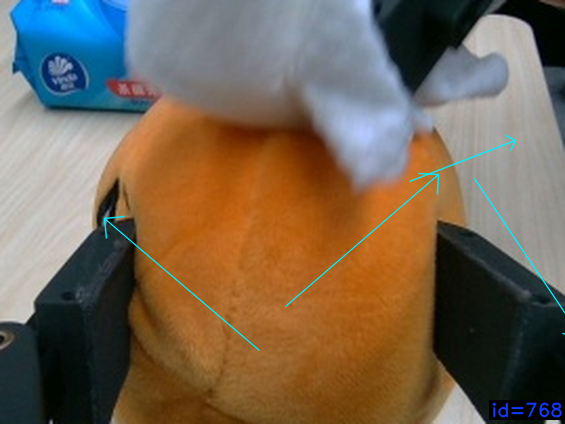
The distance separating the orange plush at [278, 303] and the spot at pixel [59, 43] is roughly 0.27m.
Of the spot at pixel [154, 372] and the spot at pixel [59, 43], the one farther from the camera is the spot at pixel [59, 43].
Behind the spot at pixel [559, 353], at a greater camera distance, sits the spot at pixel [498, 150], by 0.21m.
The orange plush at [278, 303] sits 0.07m from the camera.
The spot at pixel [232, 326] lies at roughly 0.07m from the camera.
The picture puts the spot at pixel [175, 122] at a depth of 0.09m.
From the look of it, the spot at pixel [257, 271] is 0.08m from the camera.
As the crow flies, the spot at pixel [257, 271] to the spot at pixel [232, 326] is 0.01m.
